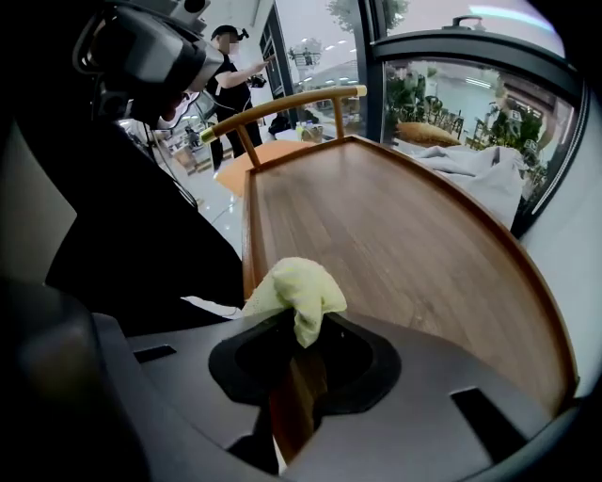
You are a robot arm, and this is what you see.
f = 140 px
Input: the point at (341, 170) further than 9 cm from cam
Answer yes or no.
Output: Yes.
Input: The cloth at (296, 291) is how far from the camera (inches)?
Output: 3.7 in or so.
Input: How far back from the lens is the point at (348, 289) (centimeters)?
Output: The camera is 11.7 cm from the point at (348, 289).
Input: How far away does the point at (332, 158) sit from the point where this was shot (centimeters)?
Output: I'd say 27.5 cm.
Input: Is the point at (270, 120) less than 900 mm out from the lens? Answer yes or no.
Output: No.
